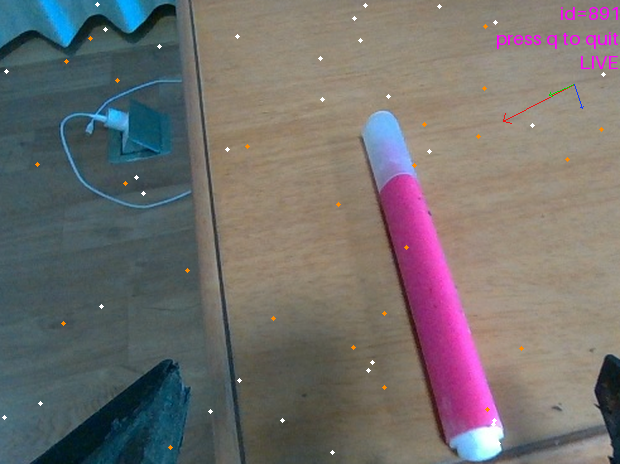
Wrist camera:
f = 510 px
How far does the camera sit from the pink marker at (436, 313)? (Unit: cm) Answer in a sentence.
The pink marker at (436, 313) is at a depth of 15.0 centimetres.

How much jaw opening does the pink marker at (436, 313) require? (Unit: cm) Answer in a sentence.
The physical width of the pink marker at (436, 313) comes out to 1.6 centimetres.

